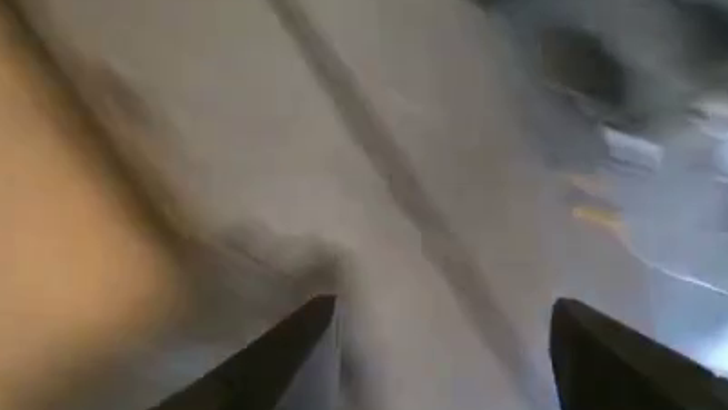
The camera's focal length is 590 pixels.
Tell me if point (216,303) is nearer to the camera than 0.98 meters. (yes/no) yes
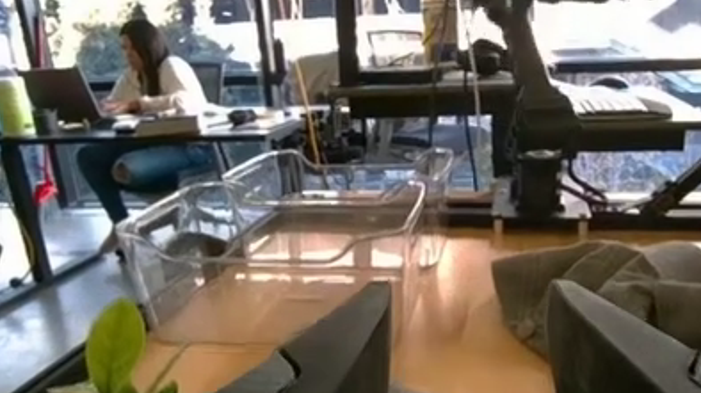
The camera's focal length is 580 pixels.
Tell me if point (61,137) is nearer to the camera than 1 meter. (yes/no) no
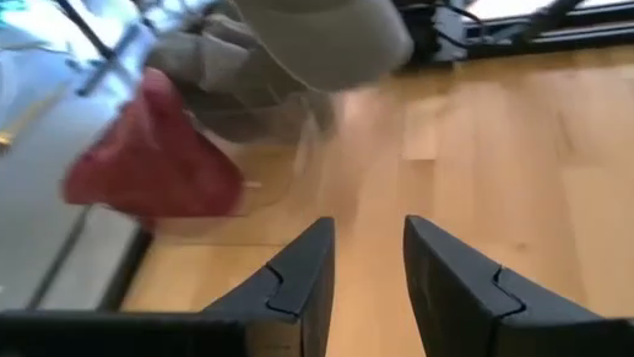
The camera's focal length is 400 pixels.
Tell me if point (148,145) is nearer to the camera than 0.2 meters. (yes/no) no
